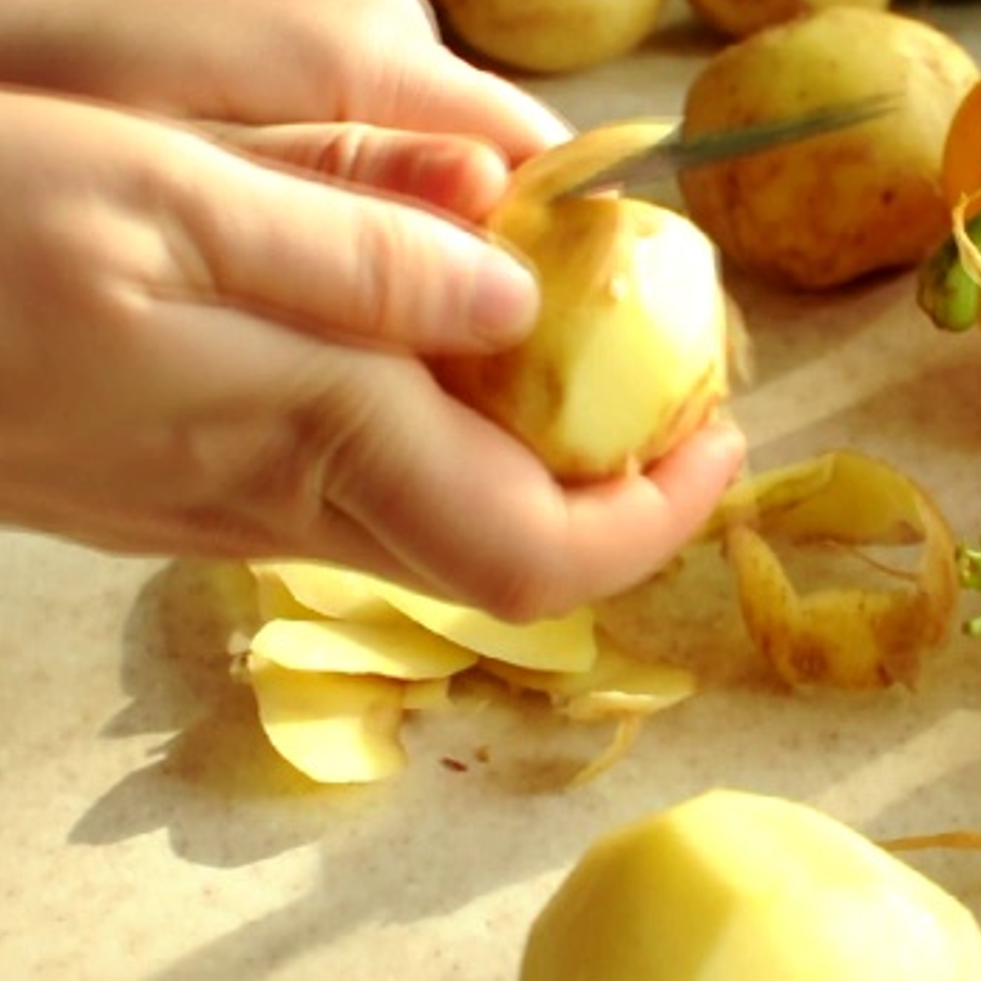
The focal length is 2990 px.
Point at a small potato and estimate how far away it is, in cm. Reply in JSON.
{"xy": [840, 168], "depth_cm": 66.4}
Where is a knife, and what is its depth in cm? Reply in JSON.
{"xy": [730, 143], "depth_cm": 48.4}
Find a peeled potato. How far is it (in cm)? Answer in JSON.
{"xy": [602, 318], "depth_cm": 48.0}
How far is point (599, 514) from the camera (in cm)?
49.1
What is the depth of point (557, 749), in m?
0.566
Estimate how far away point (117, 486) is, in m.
0.484
